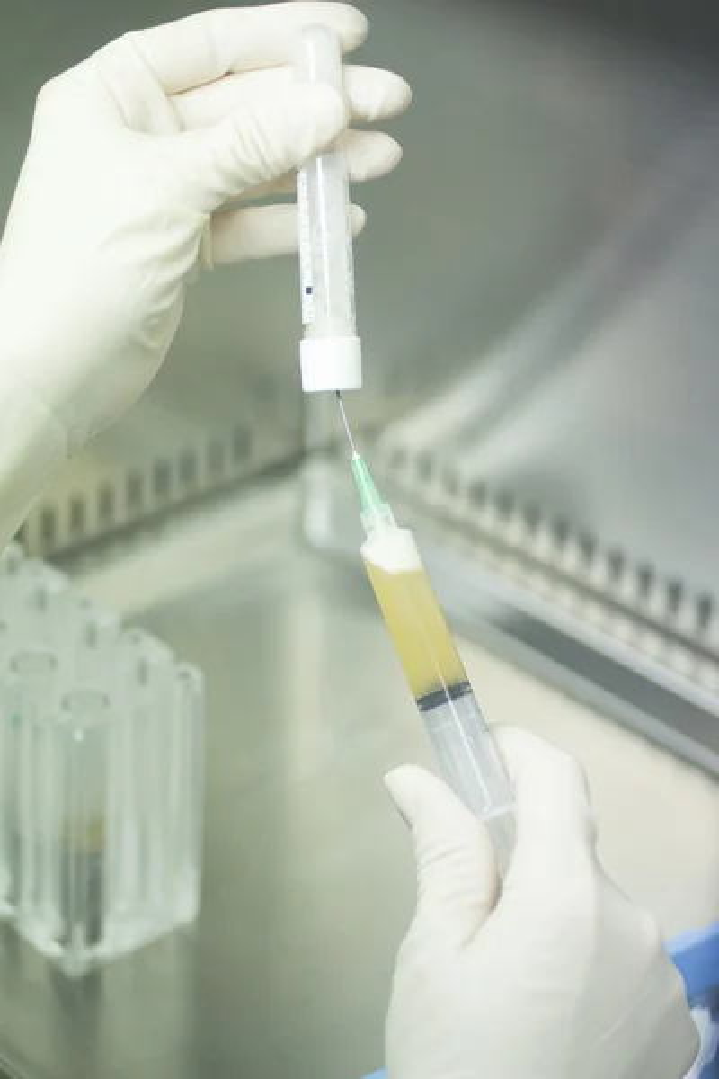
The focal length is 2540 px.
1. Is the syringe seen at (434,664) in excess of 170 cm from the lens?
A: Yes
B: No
B: No
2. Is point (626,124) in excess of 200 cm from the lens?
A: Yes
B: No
B: No
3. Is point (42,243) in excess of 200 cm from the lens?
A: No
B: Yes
A: No
